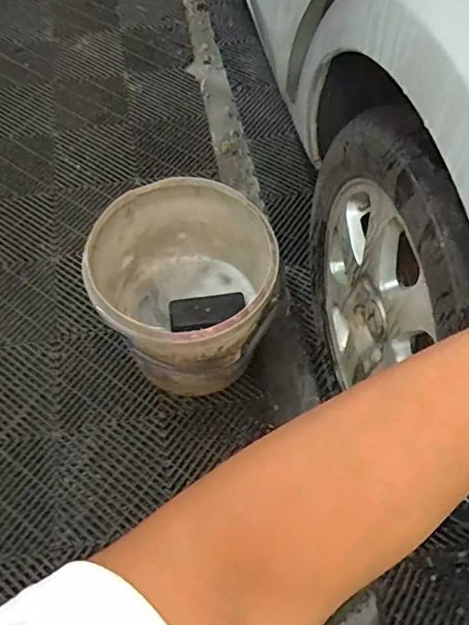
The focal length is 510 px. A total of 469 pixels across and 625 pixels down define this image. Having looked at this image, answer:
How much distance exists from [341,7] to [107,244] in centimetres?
50.5

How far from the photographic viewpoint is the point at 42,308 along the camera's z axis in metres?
1.050

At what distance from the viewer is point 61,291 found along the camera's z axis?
110.9 centimetres

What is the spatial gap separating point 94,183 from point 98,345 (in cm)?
41.9

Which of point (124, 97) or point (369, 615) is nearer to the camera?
point (369, 615)

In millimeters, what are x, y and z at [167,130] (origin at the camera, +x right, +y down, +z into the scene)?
(-173, -469, 1325)

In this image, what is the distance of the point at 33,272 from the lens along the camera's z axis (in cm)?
112.8

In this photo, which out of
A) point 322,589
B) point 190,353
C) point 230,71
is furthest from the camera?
point 230,71

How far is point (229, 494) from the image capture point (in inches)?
9.34

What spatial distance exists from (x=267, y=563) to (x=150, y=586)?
0.051 m

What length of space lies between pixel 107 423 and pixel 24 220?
0.527 meters

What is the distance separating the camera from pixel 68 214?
1.209m

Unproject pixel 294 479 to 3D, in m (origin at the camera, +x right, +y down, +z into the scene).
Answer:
(0.027, 0.076, 0.235)

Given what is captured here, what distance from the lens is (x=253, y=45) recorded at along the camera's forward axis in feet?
4.618

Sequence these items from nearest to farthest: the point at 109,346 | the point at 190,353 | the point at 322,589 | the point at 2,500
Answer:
the point at 322,589, the point at 190,353, the point at 2,500, the point at 109,346

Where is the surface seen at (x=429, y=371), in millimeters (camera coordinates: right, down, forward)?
(99, 30, 260)

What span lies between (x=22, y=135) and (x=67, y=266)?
0.439 metres

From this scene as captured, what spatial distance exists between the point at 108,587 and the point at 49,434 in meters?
0.803

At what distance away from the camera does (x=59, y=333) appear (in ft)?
3.422

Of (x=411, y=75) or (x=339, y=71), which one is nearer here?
(x=411, y=75)

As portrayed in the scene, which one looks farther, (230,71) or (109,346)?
(230,71)

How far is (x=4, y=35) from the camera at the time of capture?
1.534m

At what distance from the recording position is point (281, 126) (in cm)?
132.7
